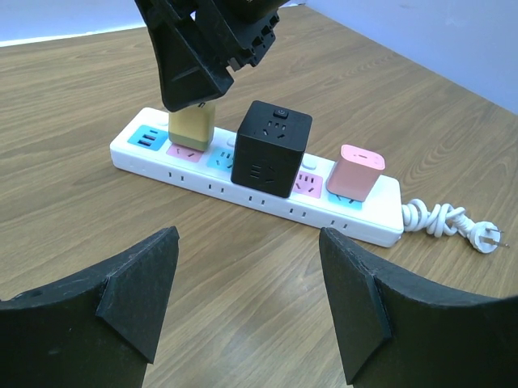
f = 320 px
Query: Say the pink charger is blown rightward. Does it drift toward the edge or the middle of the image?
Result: the edge
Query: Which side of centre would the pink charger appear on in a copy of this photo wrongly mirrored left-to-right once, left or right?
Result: left
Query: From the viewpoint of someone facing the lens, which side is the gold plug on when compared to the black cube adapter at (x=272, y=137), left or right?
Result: right
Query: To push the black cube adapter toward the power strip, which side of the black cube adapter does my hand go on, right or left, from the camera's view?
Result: right
